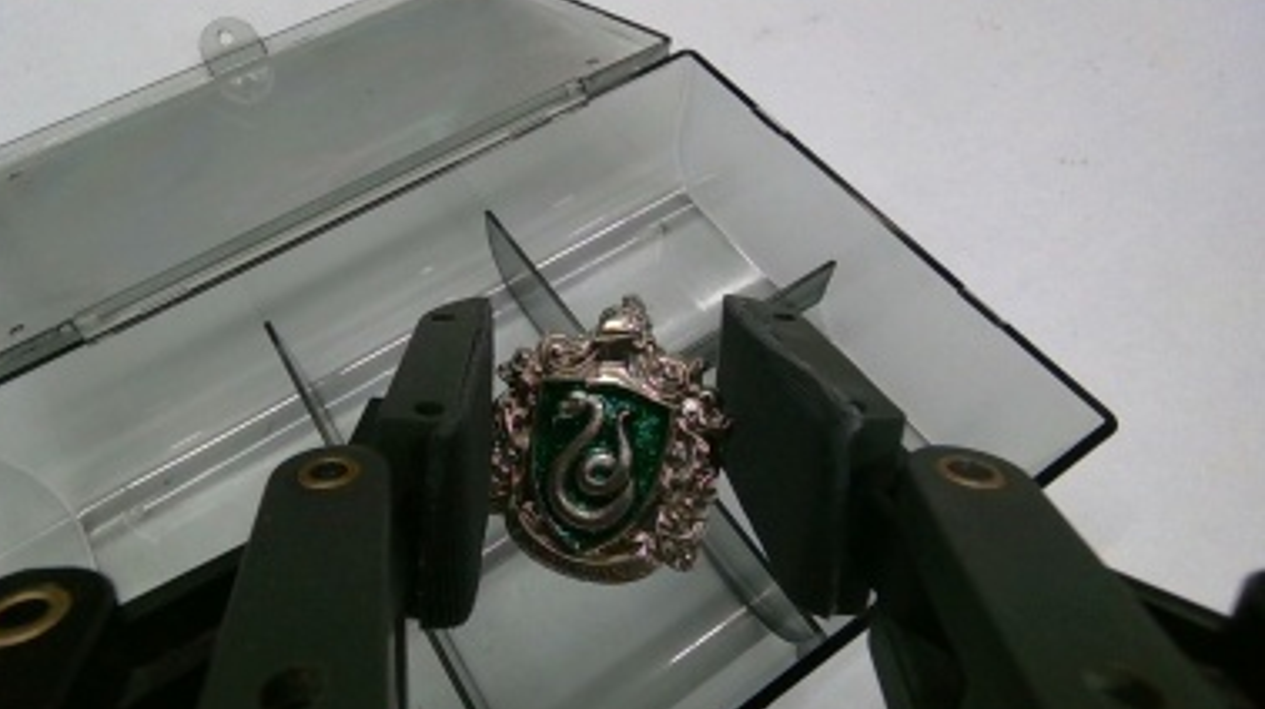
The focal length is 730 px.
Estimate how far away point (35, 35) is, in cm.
26.6
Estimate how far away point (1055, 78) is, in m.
0.234
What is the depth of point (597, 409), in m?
0.089
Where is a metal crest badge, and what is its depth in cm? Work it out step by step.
Position in the image: (610, 426)
Edges: (498, 430), (715, 445)
Span in pixels = sqrt((715 - 498)^2 + (445 - 430)^2) = 218 px
Real span ≈ 2.8 cm
Depth = focal length * real span / span in pixels = 730 * 2.8 / 218 = 9.4 cm
